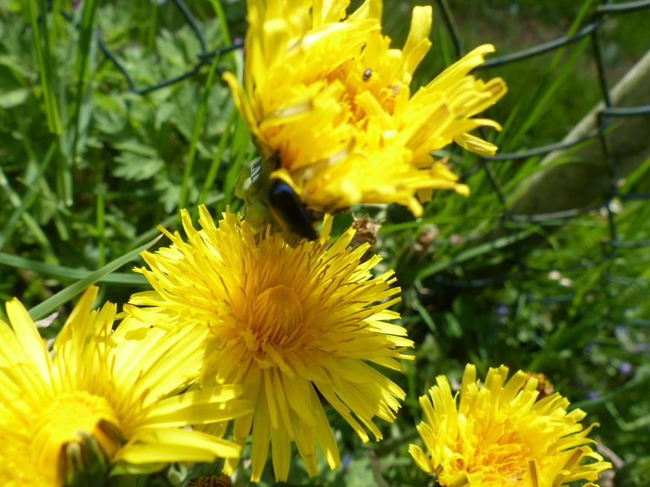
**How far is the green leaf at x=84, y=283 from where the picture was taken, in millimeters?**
About 92 millimeters.

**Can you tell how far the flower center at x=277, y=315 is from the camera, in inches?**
Its depth is about 3.6 inches.

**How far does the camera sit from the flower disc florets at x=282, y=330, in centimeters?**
9.3 centimeters, roughly.

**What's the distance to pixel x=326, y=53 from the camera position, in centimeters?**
Somewhere near 7.8 centimeters.

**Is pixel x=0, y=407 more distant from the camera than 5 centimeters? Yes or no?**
yes

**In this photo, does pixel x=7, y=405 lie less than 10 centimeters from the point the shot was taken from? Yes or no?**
yes

